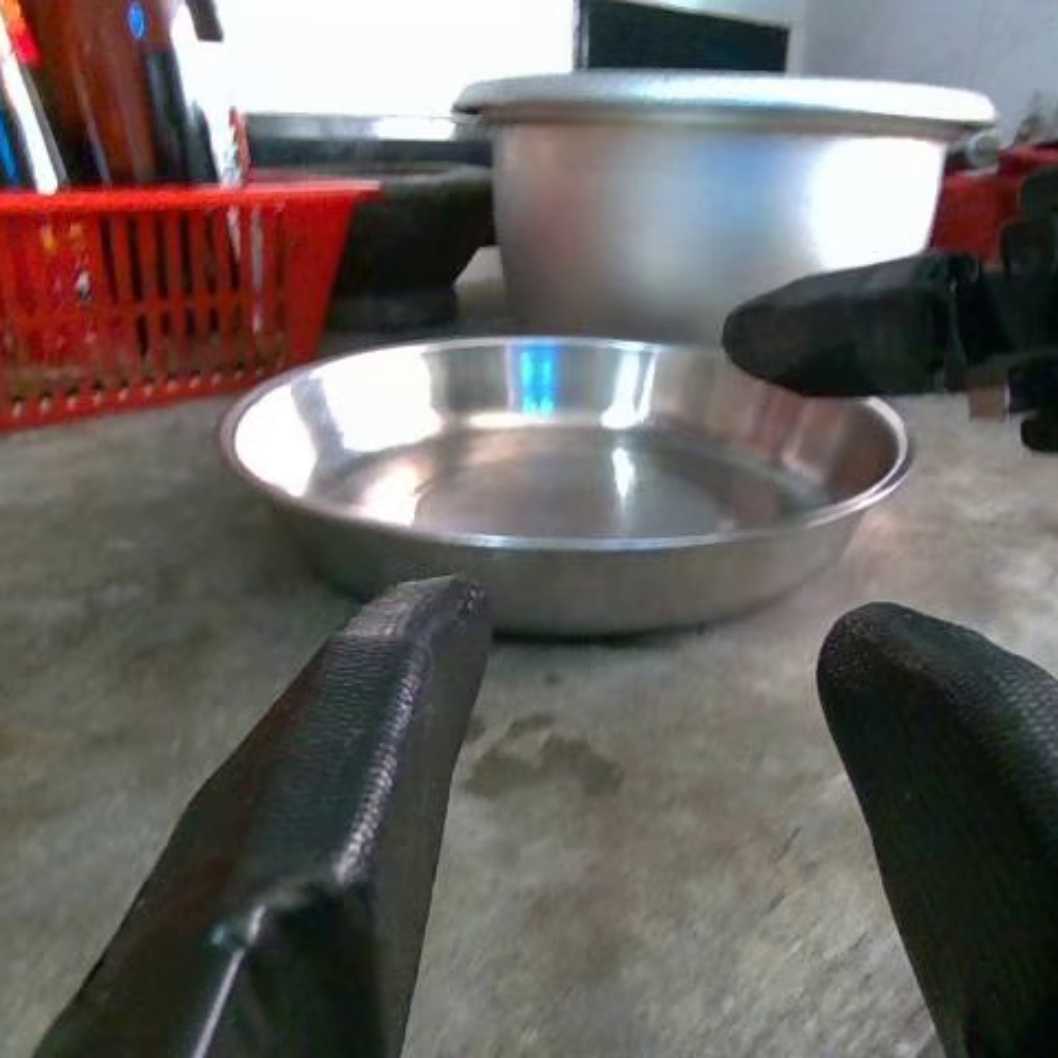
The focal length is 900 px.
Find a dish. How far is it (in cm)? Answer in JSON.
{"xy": [547, 477], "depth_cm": 29.1}
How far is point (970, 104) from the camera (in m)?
0.347
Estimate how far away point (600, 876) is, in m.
0.142
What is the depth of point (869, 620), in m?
0.098
